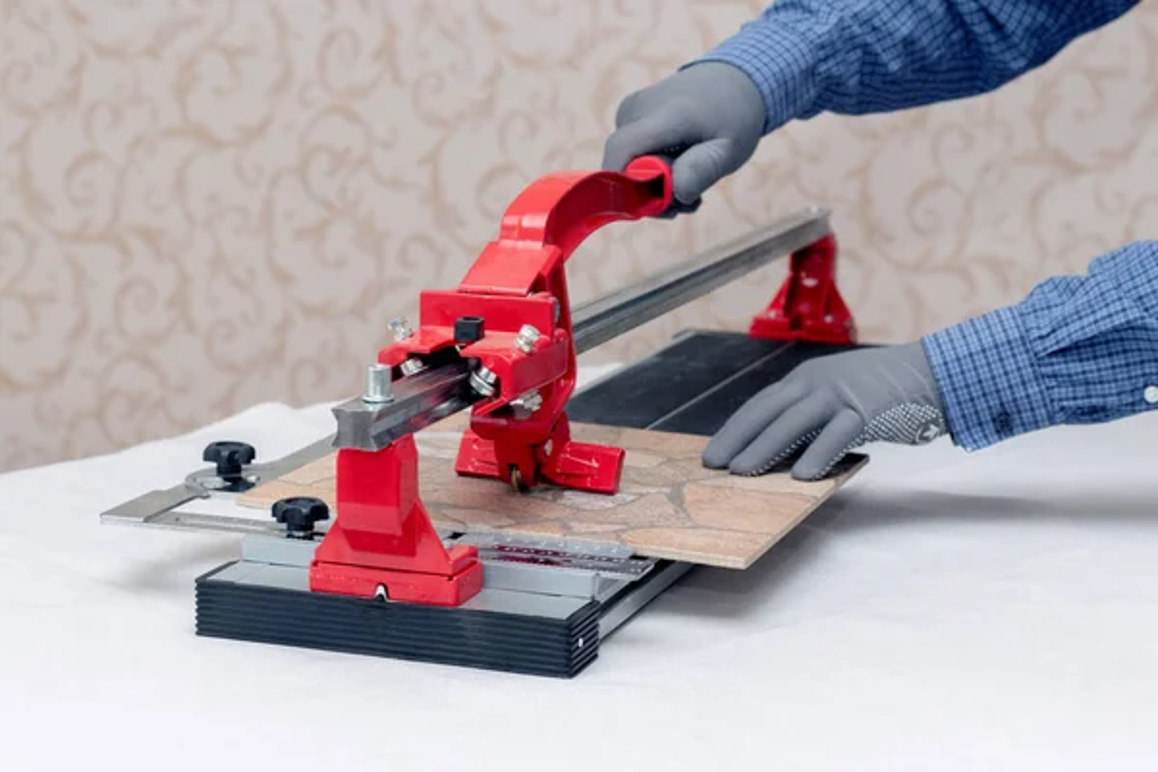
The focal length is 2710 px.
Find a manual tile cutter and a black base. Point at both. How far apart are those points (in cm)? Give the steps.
Manual tile cutter: at (502, 442), depth ≈ 184.3 cm
Black base: at (481, 634), depth ≈ 164.5 cm
Difference across the image ≈ 11.2 cm
Depth difference = 184.3 - 164.5 = 19.8 cm
Straight-line distance = √(difference across the image² + depth difference²) = √(11.2² + 19.8²) = 22.7 cm
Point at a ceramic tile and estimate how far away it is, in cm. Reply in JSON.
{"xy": [624, 516], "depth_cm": 180.3}
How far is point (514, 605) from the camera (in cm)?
166.0
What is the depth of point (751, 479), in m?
1.91
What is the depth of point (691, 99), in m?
2.15
